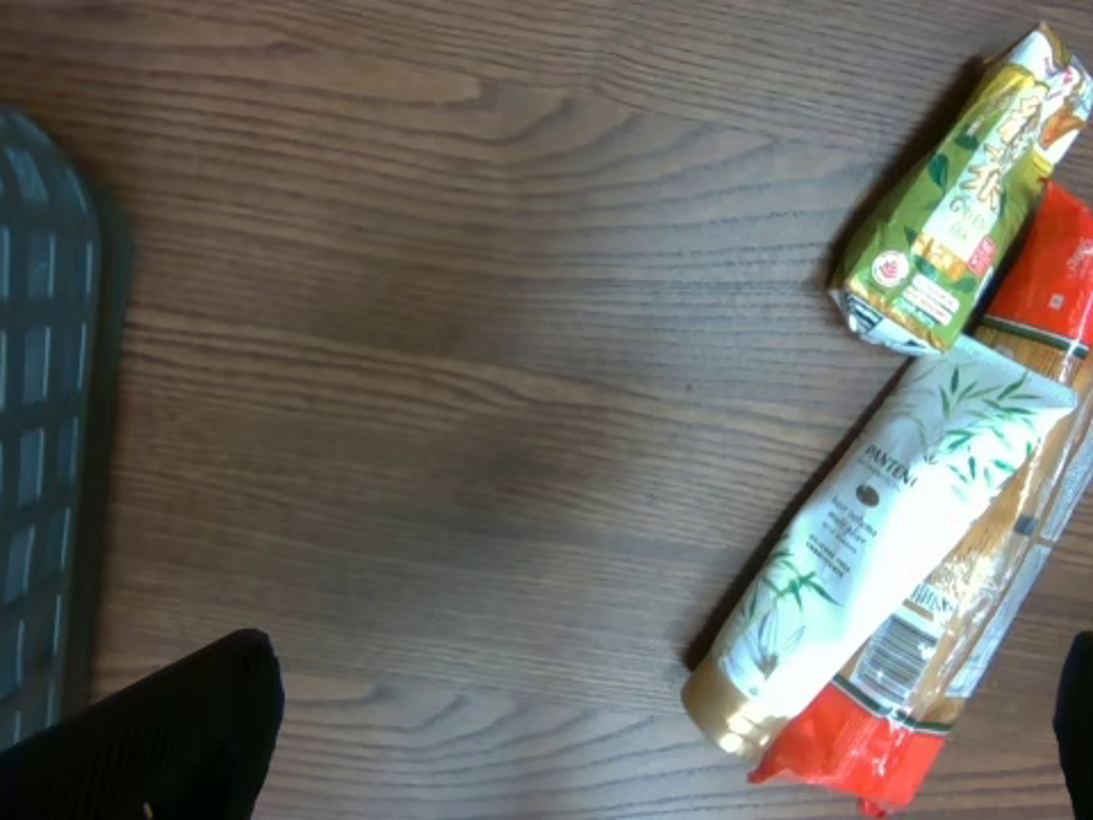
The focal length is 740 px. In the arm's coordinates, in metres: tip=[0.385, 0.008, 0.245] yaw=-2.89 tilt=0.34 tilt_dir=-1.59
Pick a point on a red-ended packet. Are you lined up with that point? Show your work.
Red-ended packet: pixel (1091, 299)
Going straight down, the gripper lands at: (601, 414)
Gap right in the image ≈ 0.202 m
Gap up in the image ≈ 0.055 m
Image right, in the arm's axes = (cos(yaw), sin(yaw)) = (cos(-2.89), sin(-2.89)) = (-0.969, -0.249)
Image up, in the arm's axes = (-sin(yaw), cos(yaw)) = (0.249, -0.969)
Move = gap right * image right + gap up * image up = 0.202 * (-0.969, -0.249) + 0.055 * (0.249, -0.969) = (-0.182, -0.104) m
New position = tip + move = (0.385, 0.008) + (-0.182, -0.104) = (0.203, -0.096) m
Distance to move = sqrt((-0.182)^2 + (-0.104)^2) = 0.210 m
Lined up (within 0.02 m)? 0.210 >= 0.02, so no
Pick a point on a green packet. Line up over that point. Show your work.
Green packet: pixel (939, 231)
Going straight down, the gripper lands at: (601, 414)
Gap right in the image ≈ 0.135 m
Gap up in the image ≈ 0.082 m
Image right, in the arm's axes = (cos(yaw), sin(yaw)) = (cos(-2.89), sin(-2.89)) = (-0.969, -0.249)
Image up, in the arm's axes = (-sin(yaw), cos(yaw)) = (0.249, -0.969)
Move = gap right * image right + gap up * image up = 0.135 * (-0.969, -0.249) + 0.082 * (0.249, -0.969) = (-0.110, -0.113) m
New position = tip + move = (0.385, 0.008) + (-0.110, -0.113) = (0.275, -0.105) m
Distance to move = sqrt((-0.110)^2 + (-0.113)^2) = 0.158 m
Lined up already (within 0.02 m)? 0.158 >= 0.02, so no
